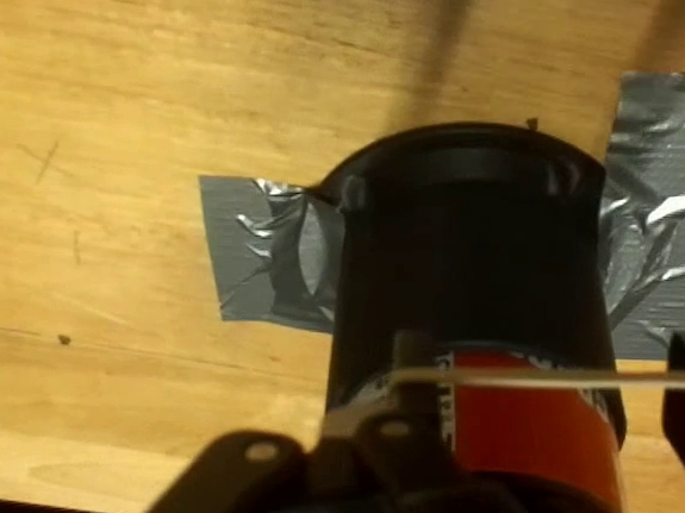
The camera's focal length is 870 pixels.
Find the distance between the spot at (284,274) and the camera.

29.8 centimeters.

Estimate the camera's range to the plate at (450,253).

I can't answer that: there isn't a plate in the photo.

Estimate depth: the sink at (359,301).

The camera can't see the sink from here.

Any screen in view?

No.

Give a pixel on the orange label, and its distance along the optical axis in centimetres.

(539,431), 19.4 centimeters

